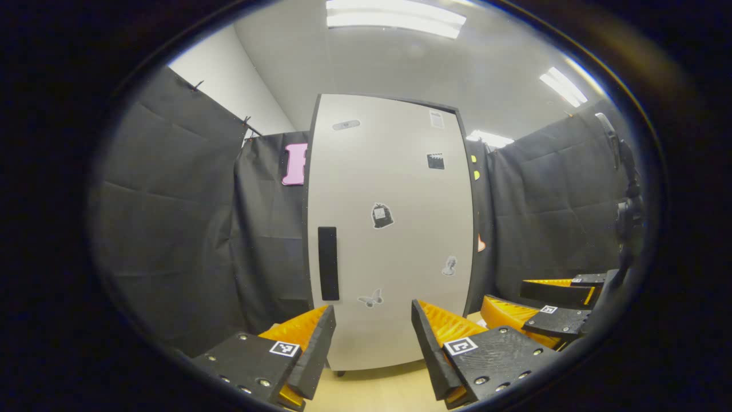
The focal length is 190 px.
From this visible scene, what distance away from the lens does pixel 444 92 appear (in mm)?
1764

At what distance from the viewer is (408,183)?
0.376 meters

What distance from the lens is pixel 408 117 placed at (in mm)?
403

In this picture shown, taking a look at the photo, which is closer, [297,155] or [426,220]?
[426,220]

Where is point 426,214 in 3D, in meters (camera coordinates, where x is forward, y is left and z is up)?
(0.371, -0.129, -0.017)

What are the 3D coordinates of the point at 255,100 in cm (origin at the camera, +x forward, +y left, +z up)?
(153.2, 133.0, 146.2)

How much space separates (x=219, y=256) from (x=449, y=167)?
1.191 m

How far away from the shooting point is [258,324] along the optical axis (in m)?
0.821

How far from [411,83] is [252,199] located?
2235 mm

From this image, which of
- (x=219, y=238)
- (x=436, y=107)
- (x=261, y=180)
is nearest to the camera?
(x=436, y=107)

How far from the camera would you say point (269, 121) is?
1.935 metres

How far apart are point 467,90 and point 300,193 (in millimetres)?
2392

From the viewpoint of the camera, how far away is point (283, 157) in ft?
3.739

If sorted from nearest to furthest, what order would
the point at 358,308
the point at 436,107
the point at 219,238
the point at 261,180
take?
1. the point at 358,308
2. the point at 436,107
3. the point at 219,238
4. the point at 261,180

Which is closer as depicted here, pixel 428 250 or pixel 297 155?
pixel 428 250

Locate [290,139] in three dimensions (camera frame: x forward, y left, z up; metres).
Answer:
(1.178, 0.551, 0.567)

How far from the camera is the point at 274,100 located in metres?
2.003

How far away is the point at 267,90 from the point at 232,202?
6.663 feet

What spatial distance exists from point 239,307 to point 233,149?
47.71 inches

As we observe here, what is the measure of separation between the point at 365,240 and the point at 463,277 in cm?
26.2

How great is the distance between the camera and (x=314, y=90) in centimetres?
192.6

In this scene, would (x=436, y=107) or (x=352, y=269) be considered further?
(x=436, y=107)

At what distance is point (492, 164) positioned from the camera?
1042mm
